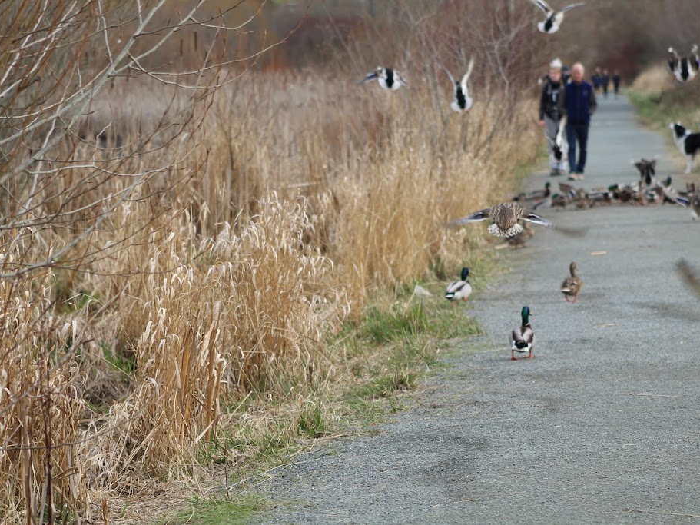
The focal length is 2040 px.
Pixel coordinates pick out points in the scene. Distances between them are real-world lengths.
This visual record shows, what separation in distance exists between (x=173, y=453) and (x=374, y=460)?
1.00 m

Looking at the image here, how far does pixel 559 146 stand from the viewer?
1305 inches

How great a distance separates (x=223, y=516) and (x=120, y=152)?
24.1 ft

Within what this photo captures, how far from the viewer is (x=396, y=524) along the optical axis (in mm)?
8501

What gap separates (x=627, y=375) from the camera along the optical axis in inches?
495

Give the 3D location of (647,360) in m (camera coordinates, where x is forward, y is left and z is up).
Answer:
(13.27, -1.93, -0.63)

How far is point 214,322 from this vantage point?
11434 mm

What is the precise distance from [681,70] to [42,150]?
15.5 meters

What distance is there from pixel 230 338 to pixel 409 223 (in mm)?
6043

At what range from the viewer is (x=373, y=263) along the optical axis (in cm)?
1770

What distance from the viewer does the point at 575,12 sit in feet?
190

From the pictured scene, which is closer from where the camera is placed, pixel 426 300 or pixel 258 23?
pixel 426 300

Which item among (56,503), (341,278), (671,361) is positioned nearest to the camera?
(56,503)

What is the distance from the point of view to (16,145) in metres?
8.01

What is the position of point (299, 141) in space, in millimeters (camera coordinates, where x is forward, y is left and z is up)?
(21685, 540, 1284)

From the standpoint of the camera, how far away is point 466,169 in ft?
74.6

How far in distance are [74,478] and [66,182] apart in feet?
27.3

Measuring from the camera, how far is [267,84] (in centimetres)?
2167

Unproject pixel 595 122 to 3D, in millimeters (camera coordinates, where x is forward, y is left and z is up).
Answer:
(71673, -8641, 4915)

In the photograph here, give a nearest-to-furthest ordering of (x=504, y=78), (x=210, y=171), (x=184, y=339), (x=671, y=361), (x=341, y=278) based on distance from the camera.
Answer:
(x=184, y=339) < (x=671, y=361) < (x=341, y=278) < (x=210, y=171) < (x=504, y=78)

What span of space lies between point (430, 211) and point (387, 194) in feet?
5.26

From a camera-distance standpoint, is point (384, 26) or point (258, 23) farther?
point (384, 26)

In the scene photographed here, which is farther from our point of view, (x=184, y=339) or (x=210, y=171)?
(x=210, y=171)
